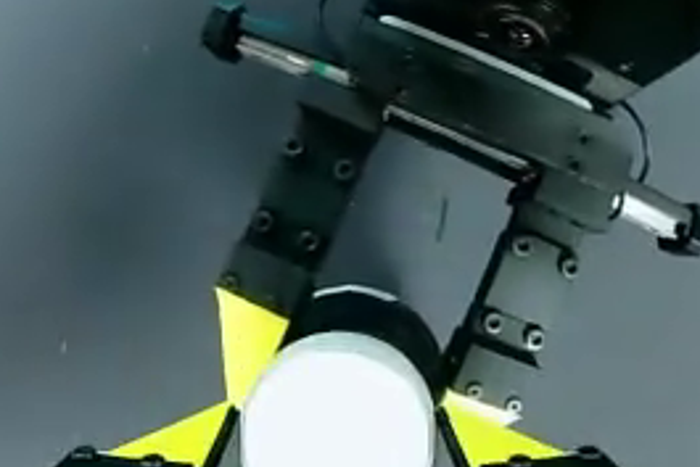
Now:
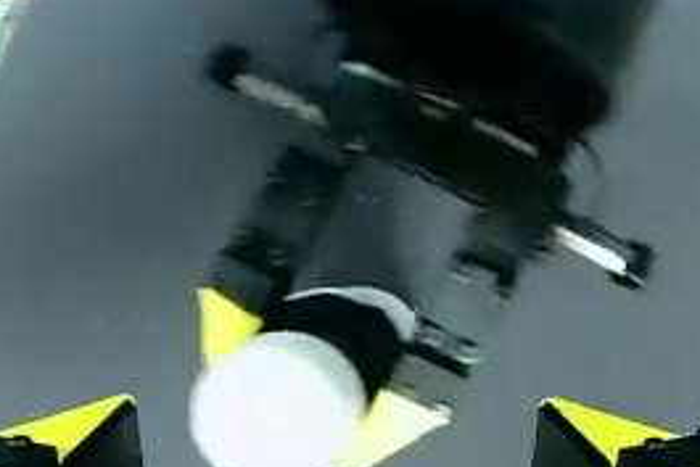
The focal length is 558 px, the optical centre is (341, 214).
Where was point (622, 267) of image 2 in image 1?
[676, 234]
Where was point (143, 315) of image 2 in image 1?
[109, 340]
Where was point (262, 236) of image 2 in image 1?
[285, 220]
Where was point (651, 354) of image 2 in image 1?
[651, 340]
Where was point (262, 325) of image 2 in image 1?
[292, 327]
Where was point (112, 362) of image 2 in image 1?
[76, 395]
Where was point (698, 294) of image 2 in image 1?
[691, 275]
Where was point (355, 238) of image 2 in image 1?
[338, 242]
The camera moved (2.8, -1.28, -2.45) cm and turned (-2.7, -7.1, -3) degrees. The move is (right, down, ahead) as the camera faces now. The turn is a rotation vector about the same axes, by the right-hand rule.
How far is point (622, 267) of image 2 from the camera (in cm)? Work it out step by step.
Same point in image 1: (676, 234)
Lens distortion: too large to triangulate
Depth by eye ≈ 15.1 cm
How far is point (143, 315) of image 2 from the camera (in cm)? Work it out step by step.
Same point in image 1: (109, 340)
Lens distortion: too large to triangulate
Depth by eye ≈ 34.9 cm
